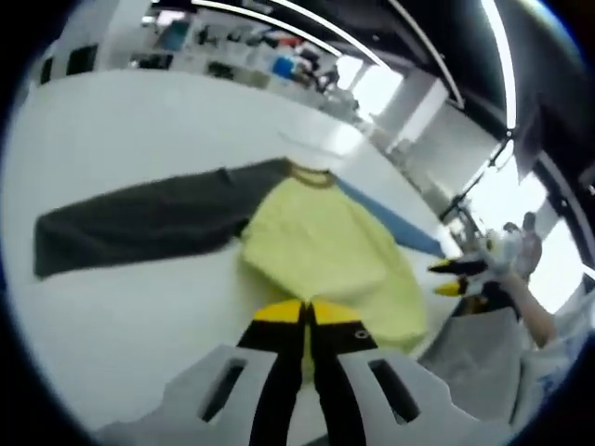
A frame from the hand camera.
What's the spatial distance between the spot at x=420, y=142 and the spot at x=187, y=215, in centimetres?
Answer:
Approx. 555.7 centimetres.
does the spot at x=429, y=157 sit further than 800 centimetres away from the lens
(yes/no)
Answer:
No.
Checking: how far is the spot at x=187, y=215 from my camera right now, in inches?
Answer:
Approx. 8.2 inches.
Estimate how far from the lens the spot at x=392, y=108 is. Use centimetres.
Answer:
Approx. 394.0 centimetres.
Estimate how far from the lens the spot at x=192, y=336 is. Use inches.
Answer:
Approx. 5.1 inches.
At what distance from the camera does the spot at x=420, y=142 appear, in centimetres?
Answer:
Approx. 432.2 centimetres.
